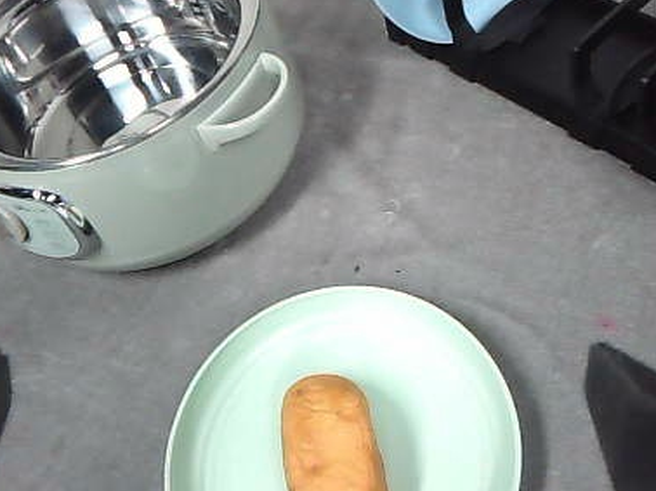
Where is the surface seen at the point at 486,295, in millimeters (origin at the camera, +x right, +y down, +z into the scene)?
(101, 32, 509)

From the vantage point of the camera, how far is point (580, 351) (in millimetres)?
475

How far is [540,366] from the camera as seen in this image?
1.558 ft

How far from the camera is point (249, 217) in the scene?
1.929 feet

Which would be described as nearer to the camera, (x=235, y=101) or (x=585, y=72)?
(x=235, y=101)

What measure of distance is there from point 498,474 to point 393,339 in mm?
102

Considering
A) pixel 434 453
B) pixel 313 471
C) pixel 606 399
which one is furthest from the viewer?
pixel 434 453

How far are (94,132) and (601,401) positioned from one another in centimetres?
55.6

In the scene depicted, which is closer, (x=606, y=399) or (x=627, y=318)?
(x=606, y=399)

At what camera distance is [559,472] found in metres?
0.439

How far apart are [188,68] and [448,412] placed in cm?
33.7

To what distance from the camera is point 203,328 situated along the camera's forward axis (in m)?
0.543

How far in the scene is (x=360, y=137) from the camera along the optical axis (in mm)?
611

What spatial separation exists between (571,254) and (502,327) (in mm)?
69

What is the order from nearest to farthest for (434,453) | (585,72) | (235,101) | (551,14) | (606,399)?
(606,399) → (434,453) → (235,101) → (585,72) → (551,14)

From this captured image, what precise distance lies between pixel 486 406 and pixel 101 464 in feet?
0.789

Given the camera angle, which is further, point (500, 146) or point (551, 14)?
point (551, 14)

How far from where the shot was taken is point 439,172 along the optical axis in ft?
1.884

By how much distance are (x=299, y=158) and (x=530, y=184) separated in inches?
6.94

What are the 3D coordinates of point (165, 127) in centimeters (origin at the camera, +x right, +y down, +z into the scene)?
(-9.8, -7.1, 46.7)

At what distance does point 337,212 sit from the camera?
22.58 inches

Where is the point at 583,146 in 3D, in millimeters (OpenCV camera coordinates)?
(180, -70, 557)

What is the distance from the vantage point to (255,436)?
18.98 inches
